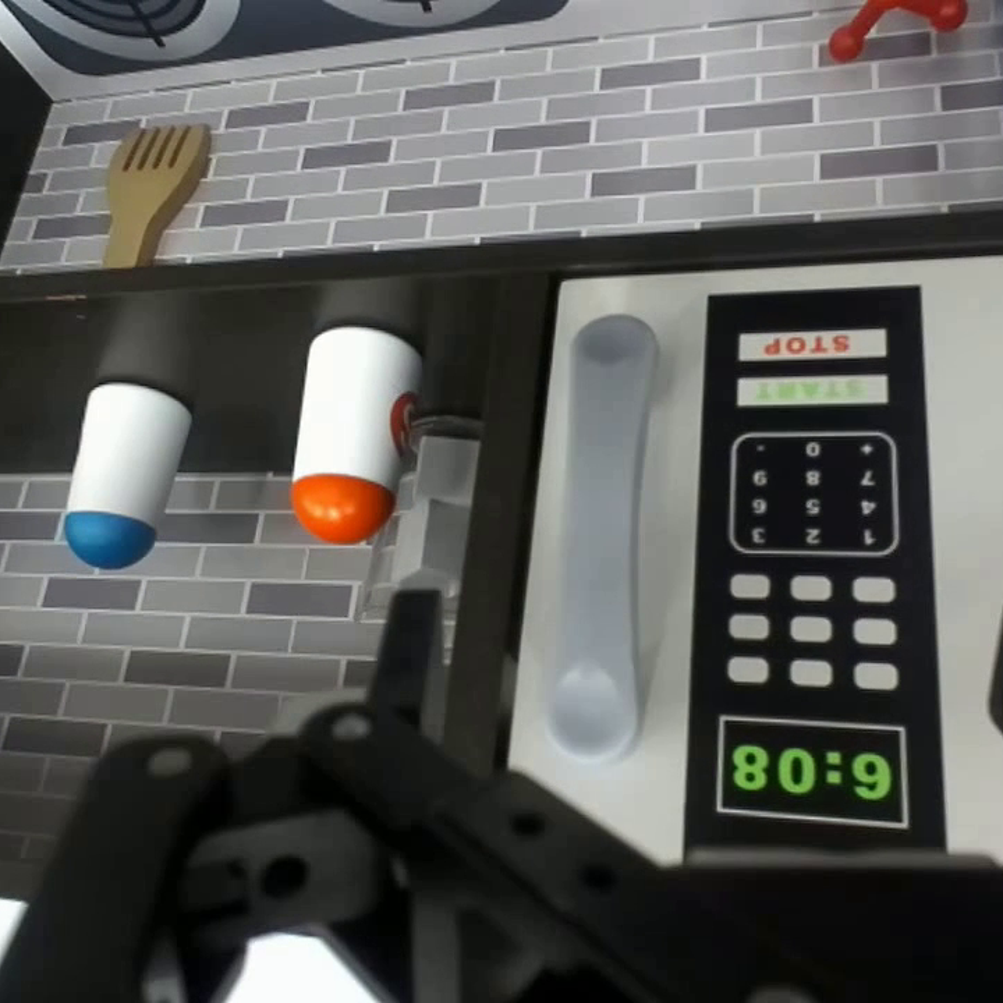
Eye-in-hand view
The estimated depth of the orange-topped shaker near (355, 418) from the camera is 11.0 inches.
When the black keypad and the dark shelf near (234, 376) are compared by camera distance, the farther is the dark shelf.
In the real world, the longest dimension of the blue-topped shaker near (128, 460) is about 2.4 inches.
